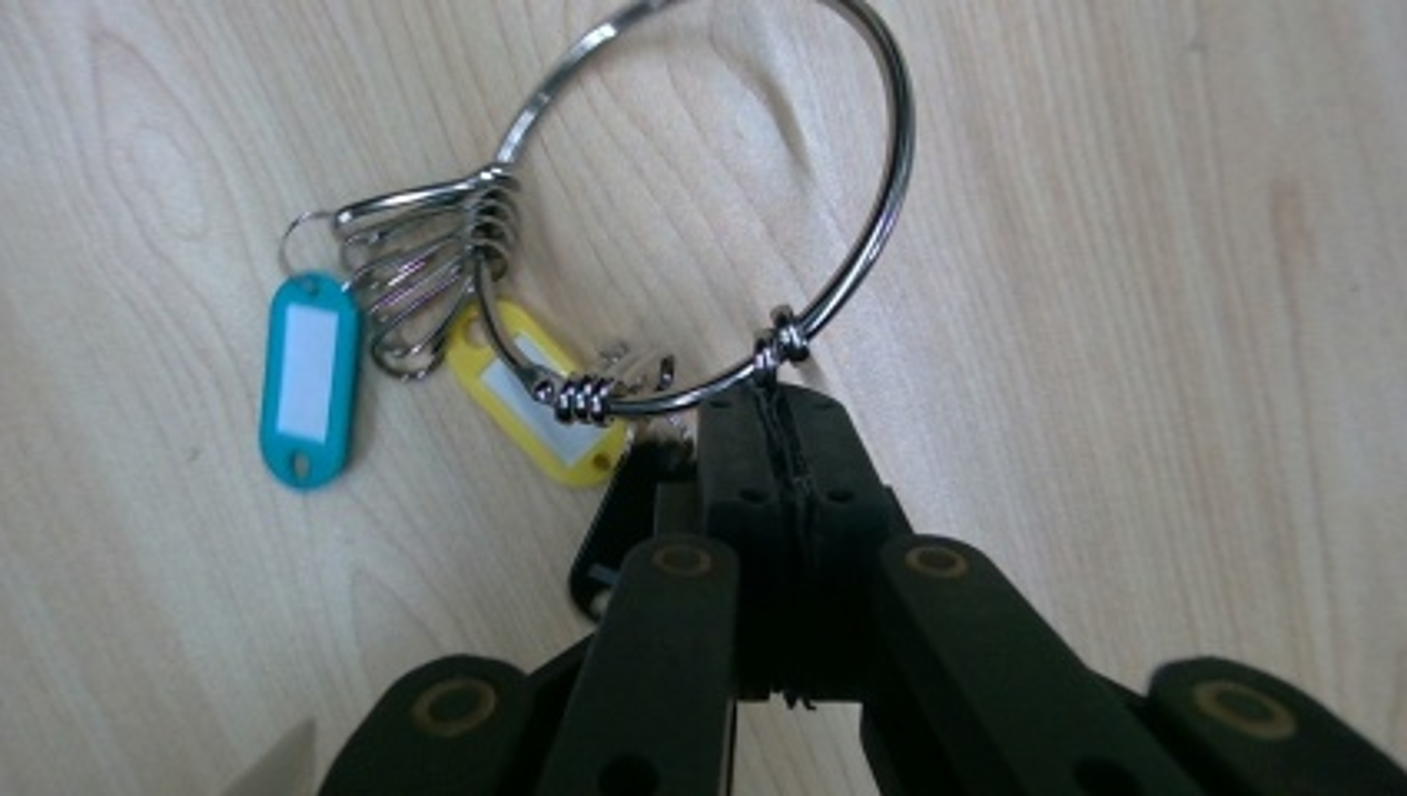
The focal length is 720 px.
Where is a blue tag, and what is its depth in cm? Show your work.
Position in the image: (313, 320)
Endpoints: (300, 489), (319, 277)
Span in the image = √((319 − 300)² + (489 − 277)²) = 213 px
True span ≈ 4.4 cm
Depth = focal length × true span / span in the image = 720 × 4.4 / 213 = 14.9 cm
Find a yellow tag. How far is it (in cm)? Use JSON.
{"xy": [572, 452], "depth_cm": 15.5}
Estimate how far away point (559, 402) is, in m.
0.150
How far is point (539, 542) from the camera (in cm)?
16.3
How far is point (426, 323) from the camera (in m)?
0.155
